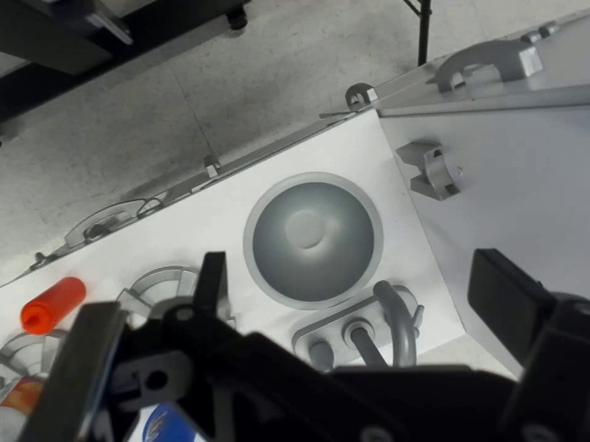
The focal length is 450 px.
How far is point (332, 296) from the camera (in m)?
0.542
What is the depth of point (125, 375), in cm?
10.5
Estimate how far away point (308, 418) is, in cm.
7.3
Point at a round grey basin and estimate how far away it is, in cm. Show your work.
Position in the image: (307, 276)
Edge pixels: (263, 291), (363, 191)
Size in pixels = sqrt((363 - 263)**2 + (291 - 191)**2) = 141 px
Actual size ~ 16.6 cm
Depth = focal length * actual size / size in pixels = 450 * 16.6 / 141 = 53.0 cm
